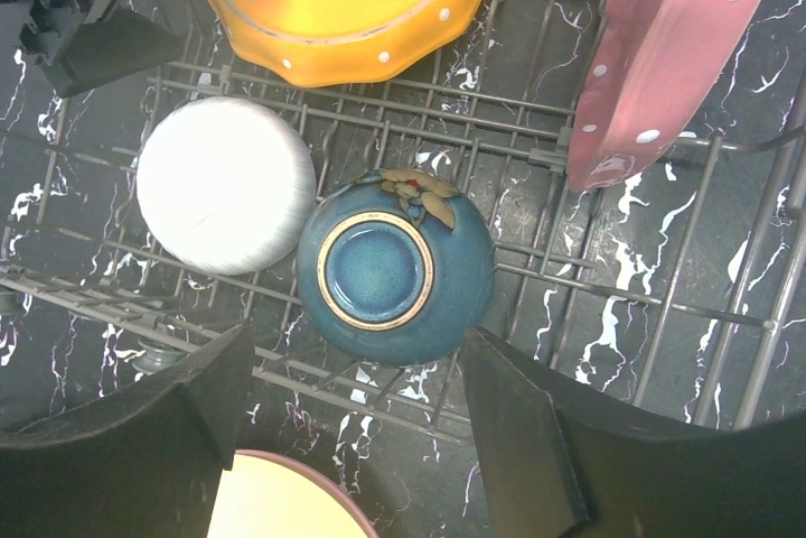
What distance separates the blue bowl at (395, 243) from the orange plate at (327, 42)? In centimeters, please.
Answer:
About 12.2 centimeters.
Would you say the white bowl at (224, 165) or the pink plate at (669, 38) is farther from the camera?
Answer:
The white bowl.
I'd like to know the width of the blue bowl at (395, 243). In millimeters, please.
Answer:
About 105 millimeters.
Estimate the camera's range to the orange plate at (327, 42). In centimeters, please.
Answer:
About 26.9 centimeters.
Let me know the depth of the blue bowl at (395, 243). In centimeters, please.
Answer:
About 24.4 centimeters.
